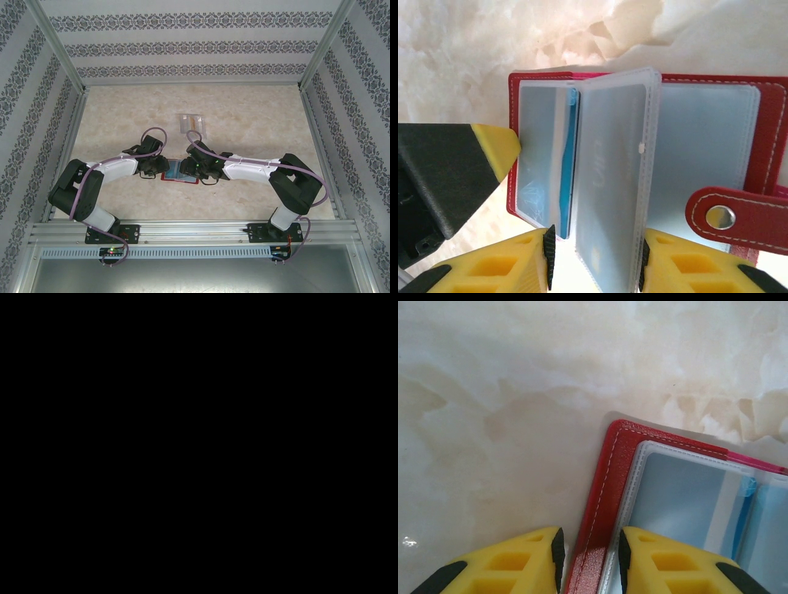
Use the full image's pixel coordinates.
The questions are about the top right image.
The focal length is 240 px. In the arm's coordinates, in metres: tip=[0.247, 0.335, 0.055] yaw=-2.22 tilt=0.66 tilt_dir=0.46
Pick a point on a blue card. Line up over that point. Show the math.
Blue card: at (570, 165)
Going straight down, the gripper lands at: (606, 230)
Error right in the image ≈ -0.034 m
Error up in the image ≈ 0.020 m
Image right, in the arm's axes = (cos(yaw), sin(yaw)) = (cos(-2.22), sin(-2.22)) = (-0.605, -0.797)
Image up, in the arm's axes = (-sin(yaw), cos(yaw)) = (0.797, -0.605)
Move = error right * image right + error up * image up = -0.034 * (-0.605, -0.797) + 0.020 * (0.797, -0.605) = (0.037, 0.015) m
Goal = tip + move = (0.247, 0.335) + (0.037, 0.015) = (0.284, 0.350) m
Length of the move = sqrt(0.037^2 + 0.015^2) = 0.040 m
Lined up before moving (within 0.02 m)? 0.040 >= 0.02, so no
